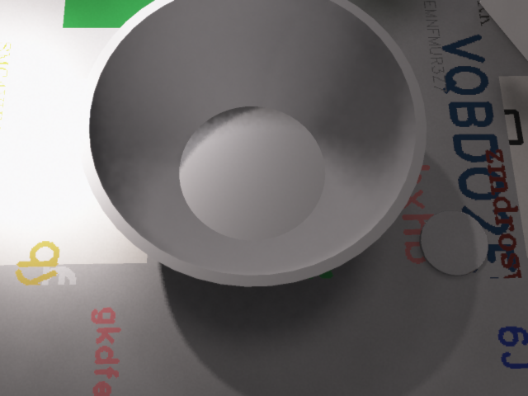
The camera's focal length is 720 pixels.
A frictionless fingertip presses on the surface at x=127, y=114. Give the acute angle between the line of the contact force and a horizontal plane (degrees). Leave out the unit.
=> 29
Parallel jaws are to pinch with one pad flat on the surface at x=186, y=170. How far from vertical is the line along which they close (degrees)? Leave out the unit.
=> 0
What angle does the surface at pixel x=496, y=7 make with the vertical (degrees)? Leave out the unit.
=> 0
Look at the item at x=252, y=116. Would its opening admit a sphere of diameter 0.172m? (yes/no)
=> no
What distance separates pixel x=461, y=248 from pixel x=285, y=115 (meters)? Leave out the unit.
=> 0.083
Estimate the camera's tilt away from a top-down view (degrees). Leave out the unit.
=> 21
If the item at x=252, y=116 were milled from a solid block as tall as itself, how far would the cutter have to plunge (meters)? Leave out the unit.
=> 0.043
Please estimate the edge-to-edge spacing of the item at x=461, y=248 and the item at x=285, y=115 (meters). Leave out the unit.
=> 0.032
